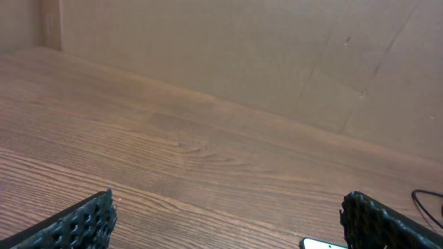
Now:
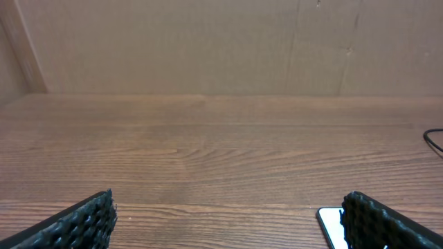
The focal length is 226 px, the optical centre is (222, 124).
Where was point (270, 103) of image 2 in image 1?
[276, 123]
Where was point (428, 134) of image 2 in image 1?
[417, 193]
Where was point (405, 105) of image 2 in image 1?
[400, 160]
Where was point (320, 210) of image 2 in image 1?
[305, 240]
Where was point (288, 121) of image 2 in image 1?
[289, 145]
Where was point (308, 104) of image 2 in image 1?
[311, 134]
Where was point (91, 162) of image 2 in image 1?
[92, 133]
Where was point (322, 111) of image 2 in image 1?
[323, 144]
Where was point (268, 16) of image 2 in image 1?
[297, 41]
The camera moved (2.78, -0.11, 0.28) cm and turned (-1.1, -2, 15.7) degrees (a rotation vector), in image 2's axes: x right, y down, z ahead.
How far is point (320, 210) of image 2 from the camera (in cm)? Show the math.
Match in image 1: (305, 240)
Lens distortion: small
Corrected for the turn = (305, 240) rotated by (1.1, 2, -15.7) degrees = (341, 208)
Disparity in x = 341 - 320 = 21 px
Pixels from centre = 341 - 222 = 119 px
Depth = (focal length * move right - pixels from centre * move ahead) / disparity = (226 * 2.78 - 119 * 0.28) / 21 = (628.28 - 33.32) / 21 = 594.96 / 21 = 28.3 cm
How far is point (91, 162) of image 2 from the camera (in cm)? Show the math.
Match in image 1: (92, 133)
Lens distortion: small
Corrected for the turn = (92, 133) rotated by (1.1, 2, -15.7) degrees = (109, 162)
Disparity in x = 109 - 91 = 18 px
Pixels from centre = 109 - 222 = -113 px
Depth = (focal length * move right - pixels from centre * move ahead) / disparity = (226 * 2.78 - (-113) * 0.28) / 18 = (628.28 - (-31.64)) / 18 = 659.92 / 18 = 36.7 cm
